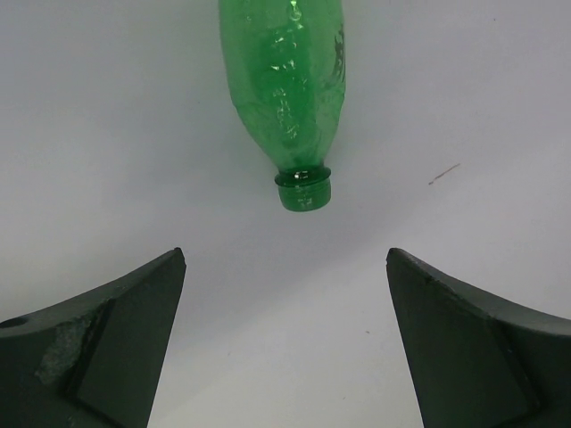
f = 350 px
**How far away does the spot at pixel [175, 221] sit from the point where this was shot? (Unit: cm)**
Approx. 21.0 cm.

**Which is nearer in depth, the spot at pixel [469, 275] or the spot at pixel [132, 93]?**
The spot at pixel [132, 93].

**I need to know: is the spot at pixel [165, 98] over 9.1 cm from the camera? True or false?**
True.

